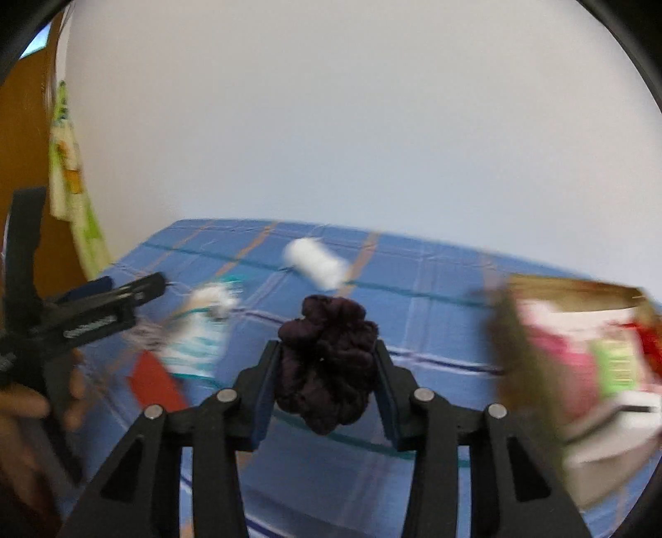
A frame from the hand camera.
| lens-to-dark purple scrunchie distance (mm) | 99 |
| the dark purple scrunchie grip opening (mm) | 39 |
